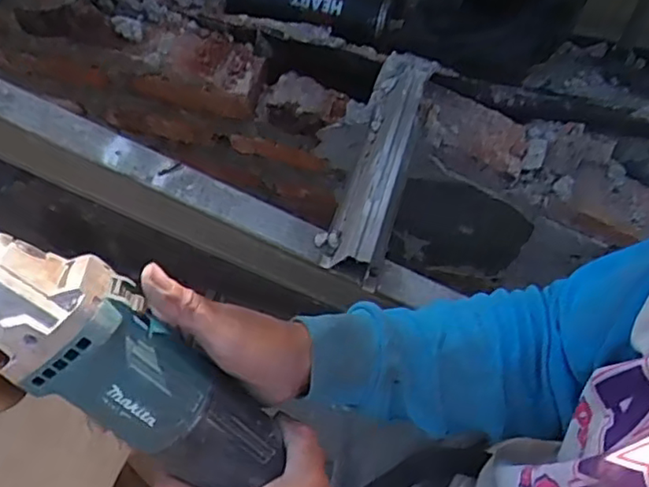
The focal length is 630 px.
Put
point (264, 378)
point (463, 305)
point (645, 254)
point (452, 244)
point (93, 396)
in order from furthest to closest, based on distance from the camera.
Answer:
point (452, 244)
point (463, 305)
point (645, 254)
point (264, 378)
point (93, 396)

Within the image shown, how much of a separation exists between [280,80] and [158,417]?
58.1 centimetres

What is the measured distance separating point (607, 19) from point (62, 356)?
759 millimetres

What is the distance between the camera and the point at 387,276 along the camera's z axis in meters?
0.638

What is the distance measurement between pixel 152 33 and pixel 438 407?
62.4 cm

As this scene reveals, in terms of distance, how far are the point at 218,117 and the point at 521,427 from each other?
0.576 m

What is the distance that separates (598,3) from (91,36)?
2.097 feet

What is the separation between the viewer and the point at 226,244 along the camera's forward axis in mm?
649

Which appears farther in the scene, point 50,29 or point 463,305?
point 50,29

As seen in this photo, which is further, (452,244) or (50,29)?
(452,244)

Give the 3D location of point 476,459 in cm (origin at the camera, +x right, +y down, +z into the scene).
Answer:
(14.4, 20.6, 59.8)

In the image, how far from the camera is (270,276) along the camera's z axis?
673 mm

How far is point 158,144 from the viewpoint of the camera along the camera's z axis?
955 millimetres

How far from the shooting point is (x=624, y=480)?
1.020 ft

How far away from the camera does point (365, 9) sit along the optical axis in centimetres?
86.4

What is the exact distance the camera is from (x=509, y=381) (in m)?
0.473

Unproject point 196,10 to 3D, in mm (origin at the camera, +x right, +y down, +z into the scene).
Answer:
(-181, -329, 887)

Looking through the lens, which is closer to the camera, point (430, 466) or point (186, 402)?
point (186, 402)

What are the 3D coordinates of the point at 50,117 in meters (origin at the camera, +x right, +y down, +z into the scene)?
(-0.259, -0.120, 0.594)

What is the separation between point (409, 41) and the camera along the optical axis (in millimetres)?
813

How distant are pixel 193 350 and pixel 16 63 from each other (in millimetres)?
701

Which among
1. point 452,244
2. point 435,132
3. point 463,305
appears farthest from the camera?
point 452,244

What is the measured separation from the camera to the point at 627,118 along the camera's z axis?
82.7cm
